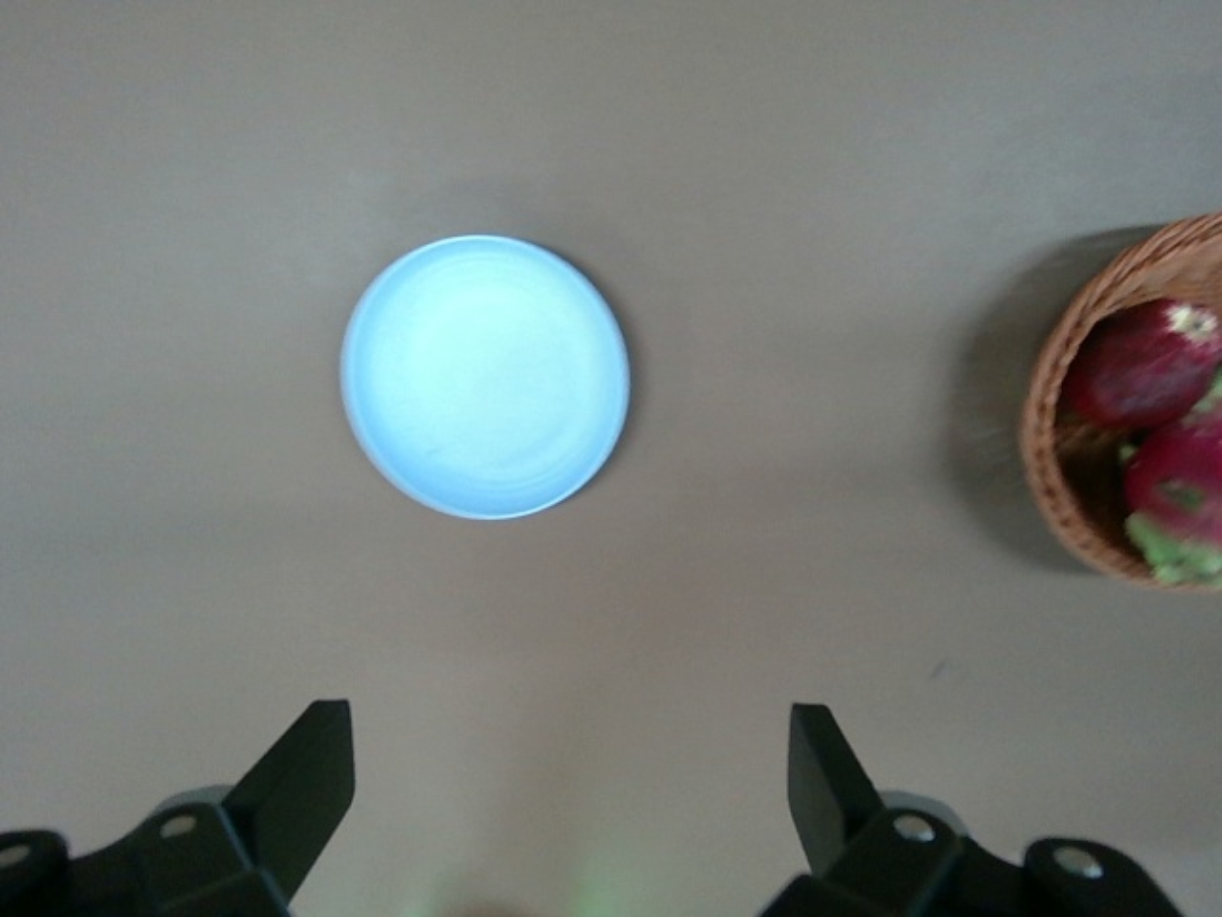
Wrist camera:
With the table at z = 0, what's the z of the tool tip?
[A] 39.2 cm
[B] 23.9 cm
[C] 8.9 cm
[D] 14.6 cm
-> [A] 39.2 cm
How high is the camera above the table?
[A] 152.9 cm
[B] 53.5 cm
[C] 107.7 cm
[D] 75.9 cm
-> [B] 53.5 cm
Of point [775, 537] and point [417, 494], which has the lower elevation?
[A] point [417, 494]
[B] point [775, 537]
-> [B] point [775, 537]
